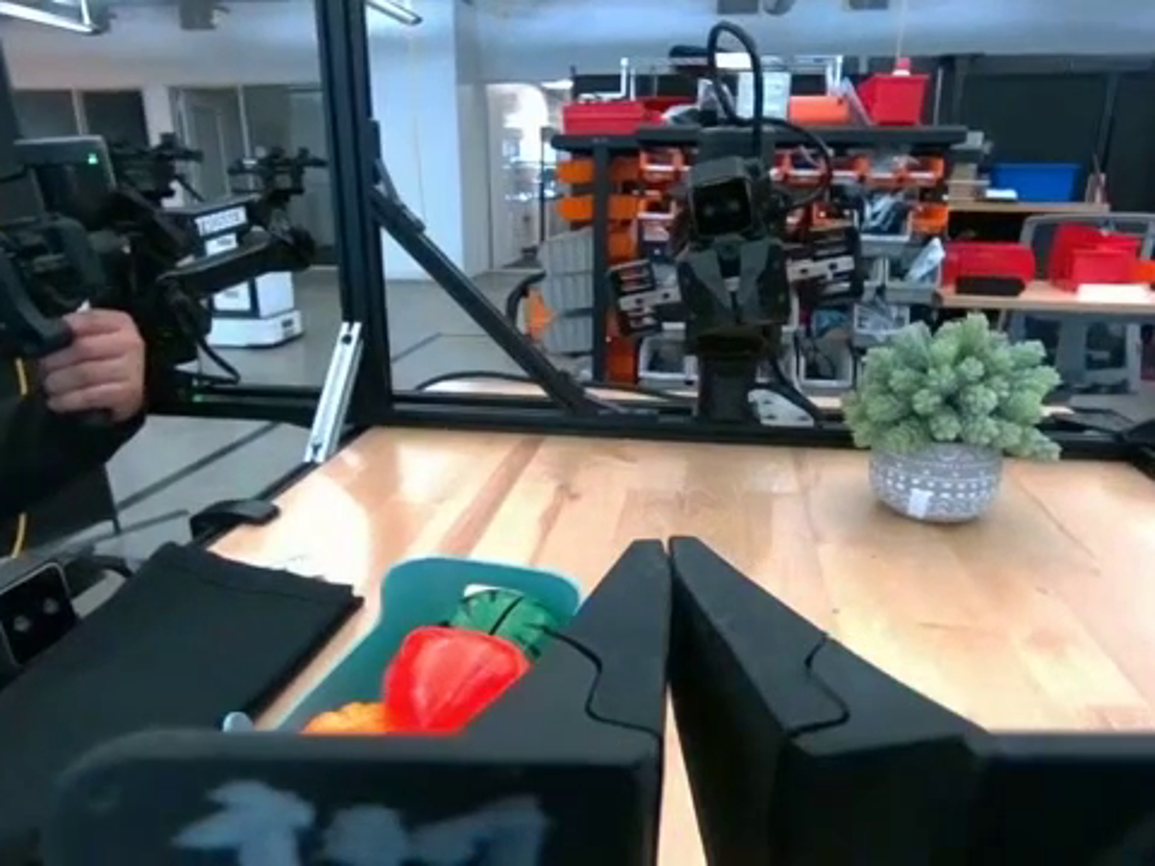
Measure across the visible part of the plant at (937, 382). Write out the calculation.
Real size ≈ 12.8 cm
Opposite edges: (859, 378), (1053, 388)
Size in pixels = √((1053 - 859)² + (388 - 378)²) = 194 px
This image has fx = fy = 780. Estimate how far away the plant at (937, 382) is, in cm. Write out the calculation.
Depth = focal length × real size / size in pixels = 780 × 12.8 / 194 = 51.5 cm
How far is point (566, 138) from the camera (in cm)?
248.5
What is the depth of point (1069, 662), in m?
0.404
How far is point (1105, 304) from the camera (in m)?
1.993
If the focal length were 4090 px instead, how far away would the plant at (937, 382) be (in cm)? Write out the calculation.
Depth = focal length × real size / size in pixels = 4090 × 12.8 / 194 = 269.9 cm
